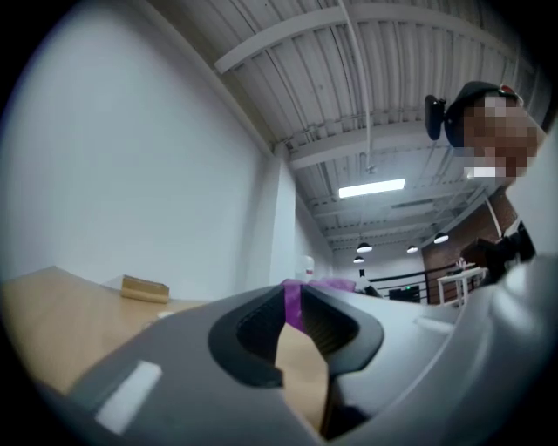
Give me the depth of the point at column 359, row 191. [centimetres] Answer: 196.8 cm.
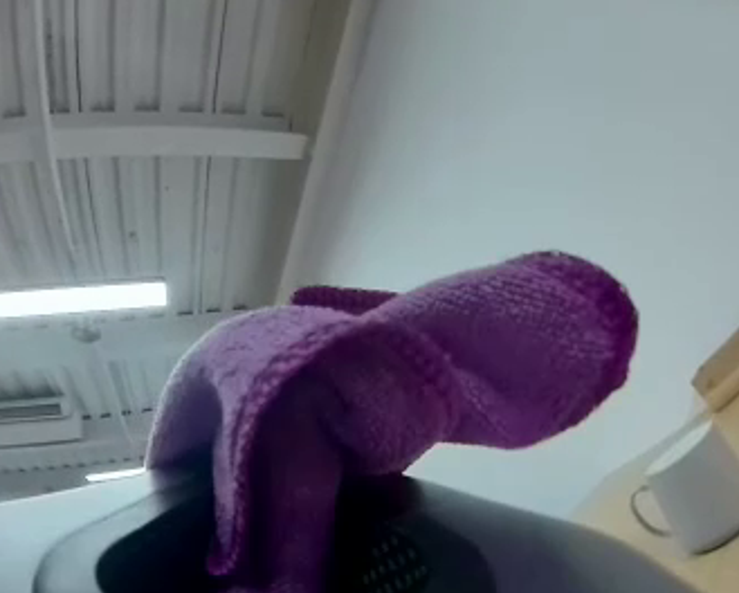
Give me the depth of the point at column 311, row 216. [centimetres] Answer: 196.9 cm.
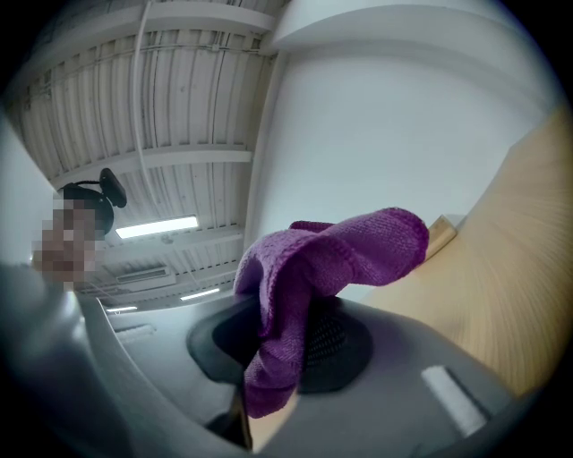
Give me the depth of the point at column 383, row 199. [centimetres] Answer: 60.6 cm.
